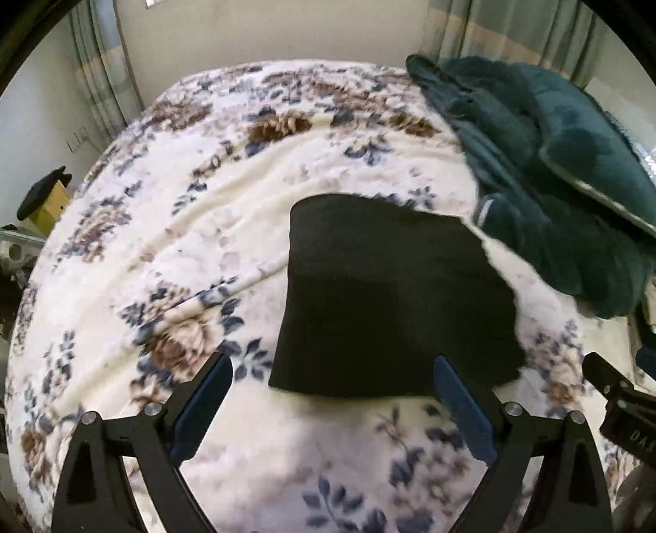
Q: How far is pixel (411, 75) from where the picture was taken? Answer in a sentence.
A: I'd say 71.3 cm.
Q: Estimate, in the real 3D scene, the distance from pixel (443, 329) to pixel (414, 365). Tell me briefly.
A: 6.2 cm or so.
Q: 27 cm — is pixel (312, 96) closer than that to the camera? Write 1 for yes and 0 for no.
A: 0
Q: Kindly provide the distance between pixel (242, 119) and pixel (312, 96). Tell me briefly.
A: 21.5 cm
Q: More than 45 cm between the camera and pixel (443, 329)? Write 1 for yes and 0 for no.
A: 0
Q: Find the depth of pixel (242, 119). Answer in a sentence.
A: I'd say 58.6 cm.
